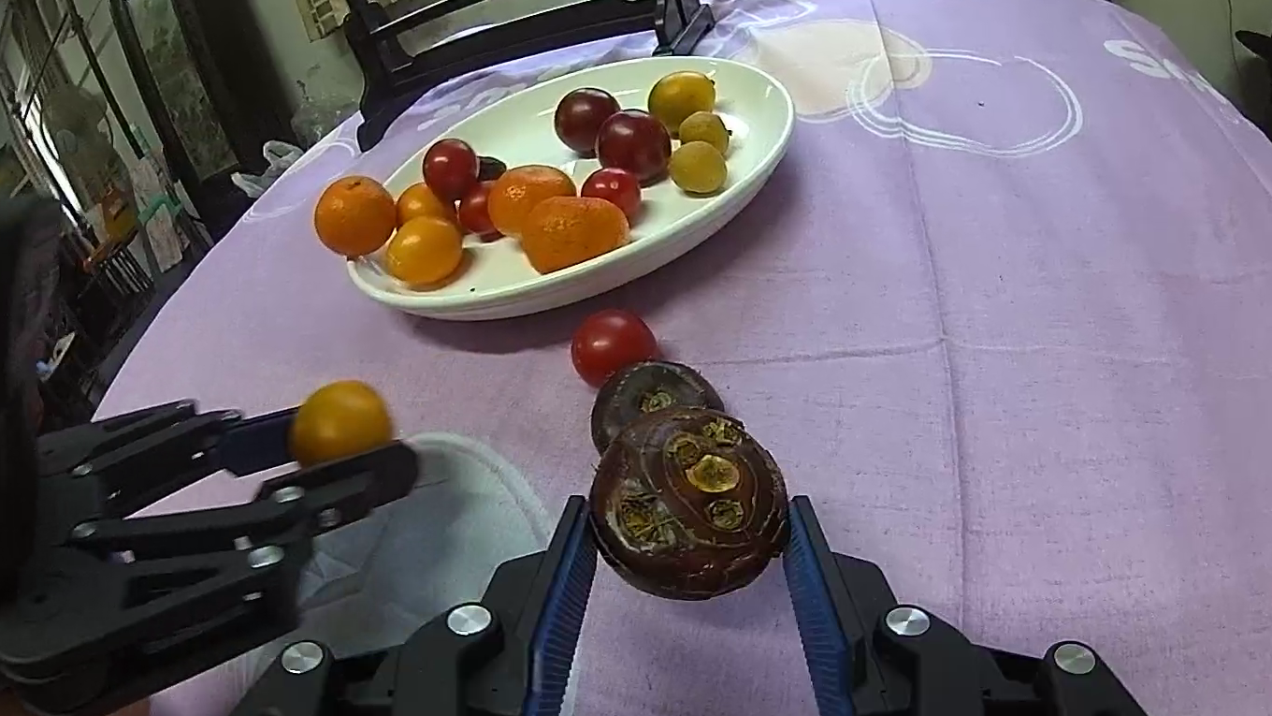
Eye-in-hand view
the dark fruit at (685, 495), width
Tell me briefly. Probably around 4 cm.
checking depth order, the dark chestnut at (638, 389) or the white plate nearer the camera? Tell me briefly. That would be the dark chestnut.
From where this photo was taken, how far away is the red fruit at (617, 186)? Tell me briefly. That's 25 cm.
